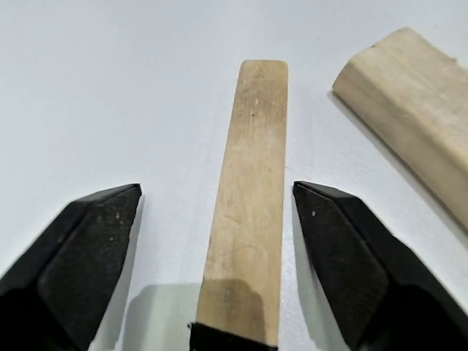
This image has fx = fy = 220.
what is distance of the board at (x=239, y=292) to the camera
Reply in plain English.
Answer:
It's about 7.2 cm away.
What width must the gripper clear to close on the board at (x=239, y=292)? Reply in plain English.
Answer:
Probably around 2.5 cm.
